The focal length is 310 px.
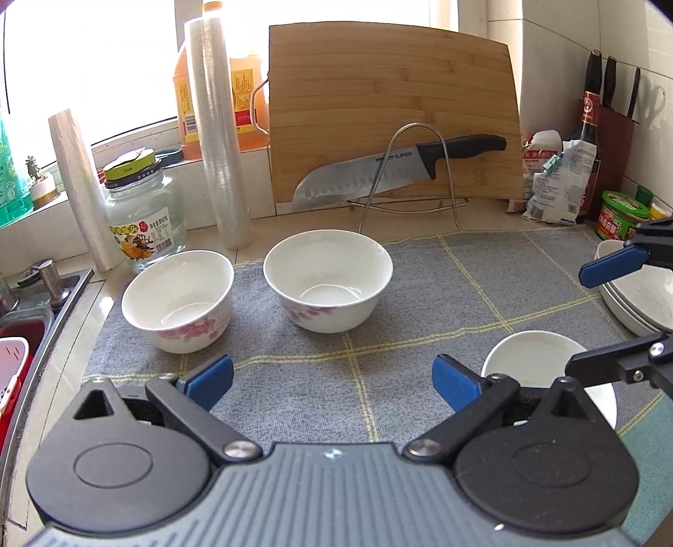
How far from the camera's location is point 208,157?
33.8 centimetres

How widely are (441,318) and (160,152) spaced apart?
49.4 centimetres

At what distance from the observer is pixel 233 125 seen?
32.8cm

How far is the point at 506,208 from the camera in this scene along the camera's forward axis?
0.489 meters

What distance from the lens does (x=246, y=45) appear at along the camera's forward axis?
1.113 ft

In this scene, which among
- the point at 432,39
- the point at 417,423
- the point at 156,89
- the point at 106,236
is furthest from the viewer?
the point at 156,89

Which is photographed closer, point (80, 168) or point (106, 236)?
point (80, 168)

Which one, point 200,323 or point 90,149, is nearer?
point 200,323

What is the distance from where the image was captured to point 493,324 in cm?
27.9

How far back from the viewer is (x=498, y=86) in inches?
13.71

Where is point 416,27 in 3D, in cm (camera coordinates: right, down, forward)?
(11.7, -35.9, 31.9)

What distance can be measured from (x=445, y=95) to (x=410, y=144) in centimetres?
9.7

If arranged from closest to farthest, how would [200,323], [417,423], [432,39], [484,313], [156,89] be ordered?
[417,423] < [200,323] < [484,313] < [432,39] < [156,89]

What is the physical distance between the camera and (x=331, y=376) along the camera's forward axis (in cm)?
24.5

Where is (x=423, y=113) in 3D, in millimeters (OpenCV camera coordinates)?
(120, -224, 360)

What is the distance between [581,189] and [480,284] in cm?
31.5

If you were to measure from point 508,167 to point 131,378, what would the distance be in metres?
0.535

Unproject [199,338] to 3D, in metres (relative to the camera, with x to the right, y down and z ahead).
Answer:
(-0.112, 0.046, 0.242)

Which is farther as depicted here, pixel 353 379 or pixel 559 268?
pixel 559 268

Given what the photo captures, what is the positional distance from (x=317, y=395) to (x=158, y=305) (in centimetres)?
18.5

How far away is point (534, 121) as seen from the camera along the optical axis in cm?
44.3

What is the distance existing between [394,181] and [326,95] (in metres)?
0.142

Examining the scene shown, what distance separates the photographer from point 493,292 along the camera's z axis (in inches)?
12.40
